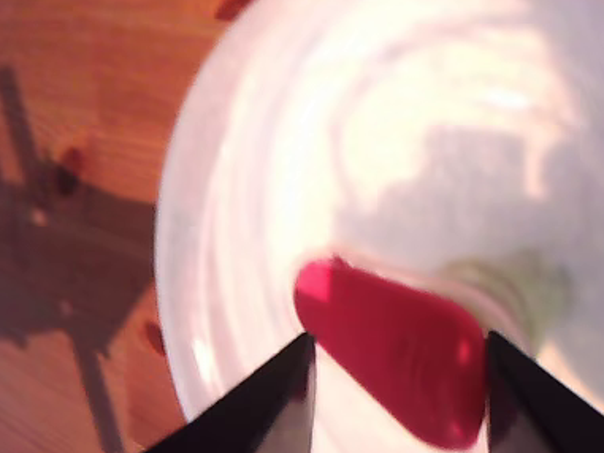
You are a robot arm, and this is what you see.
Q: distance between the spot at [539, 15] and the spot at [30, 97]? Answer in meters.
0.253
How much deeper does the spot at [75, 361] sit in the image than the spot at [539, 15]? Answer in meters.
0.198
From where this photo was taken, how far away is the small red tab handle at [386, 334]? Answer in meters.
0.141
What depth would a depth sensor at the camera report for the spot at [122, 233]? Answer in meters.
0.318
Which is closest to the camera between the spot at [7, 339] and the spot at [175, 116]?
spot at [175, 116]
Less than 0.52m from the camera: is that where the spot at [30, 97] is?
yes
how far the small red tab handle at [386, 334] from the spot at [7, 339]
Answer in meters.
0.319
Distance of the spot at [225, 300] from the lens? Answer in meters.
0.256
